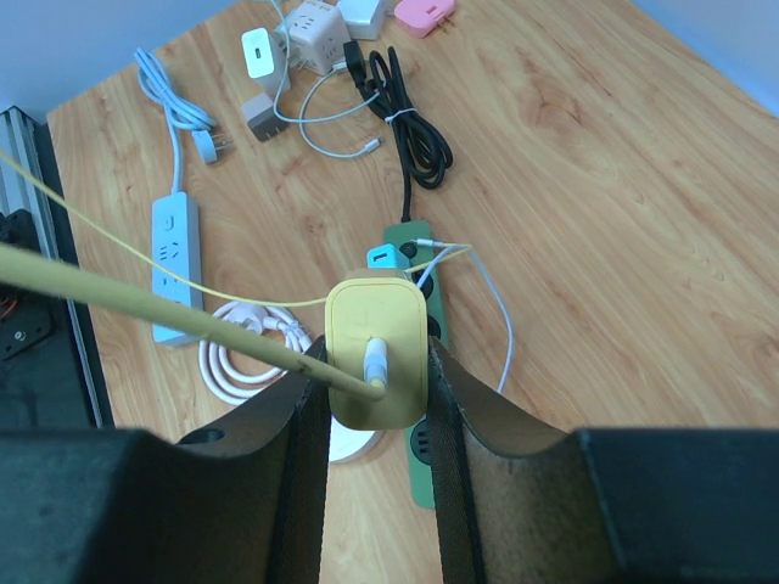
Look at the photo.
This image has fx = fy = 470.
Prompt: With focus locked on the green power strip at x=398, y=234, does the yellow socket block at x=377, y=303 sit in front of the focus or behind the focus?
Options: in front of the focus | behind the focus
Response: in front of the focus

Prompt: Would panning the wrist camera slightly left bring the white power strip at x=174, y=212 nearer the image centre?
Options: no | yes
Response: yes

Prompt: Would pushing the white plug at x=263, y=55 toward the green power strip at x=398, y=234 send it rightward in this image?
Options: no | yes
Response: yes

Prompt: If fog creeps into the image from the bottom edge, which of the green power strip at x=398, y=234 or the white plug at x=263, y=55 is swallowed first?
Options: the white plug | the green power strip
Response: the green power strip

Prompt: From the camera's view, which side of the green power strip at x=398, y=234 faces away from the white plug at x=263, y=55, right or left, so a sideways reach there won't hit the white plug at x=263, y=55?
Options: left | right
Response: right

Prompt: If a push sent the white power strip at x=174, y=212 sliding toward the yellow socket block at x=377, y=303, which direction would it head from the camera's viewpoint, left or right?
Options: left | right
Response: right

